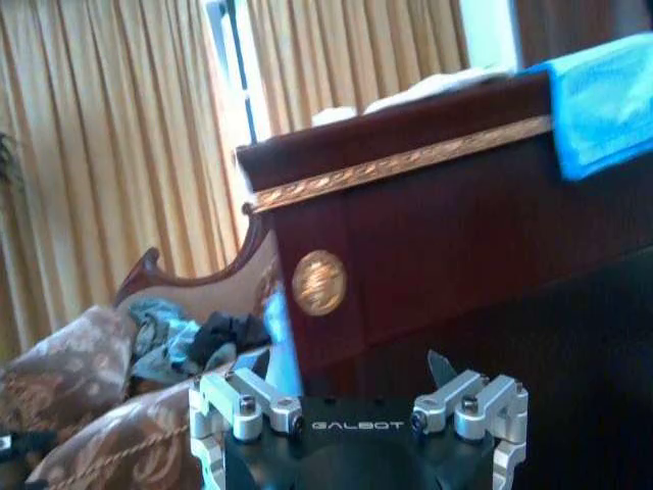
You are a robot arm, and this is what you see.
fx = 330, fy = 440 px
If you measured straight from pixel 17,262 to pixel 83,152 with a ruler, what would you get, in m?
0.714 m
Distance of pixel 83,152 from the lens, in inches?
92.8 in
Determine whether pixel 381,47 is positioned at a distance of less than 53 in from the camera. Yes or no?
no
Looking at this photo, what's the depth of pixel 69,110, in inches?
91.8 in
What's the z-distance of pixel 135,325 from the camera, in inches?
63.7 in
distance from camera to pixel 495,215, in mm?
332 mm
